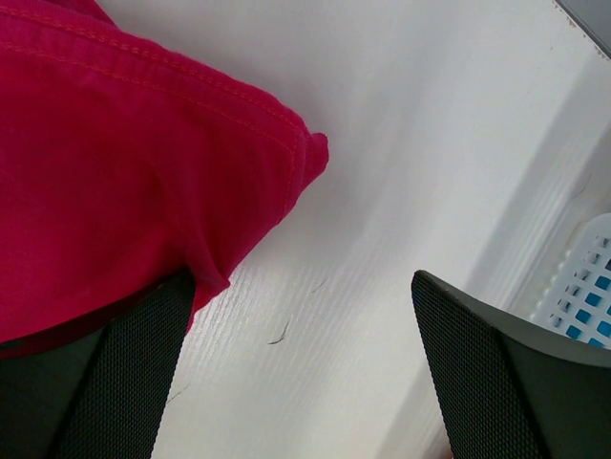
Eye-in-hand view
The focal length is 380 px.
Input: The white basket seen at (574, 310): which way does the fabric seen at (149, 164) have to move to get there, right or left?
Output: right
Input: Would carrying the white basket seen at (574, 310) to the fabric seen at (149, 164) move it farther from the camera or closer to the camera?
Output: closer
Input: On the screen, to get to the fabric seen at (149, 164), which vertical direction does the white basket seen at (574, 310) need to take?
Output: up
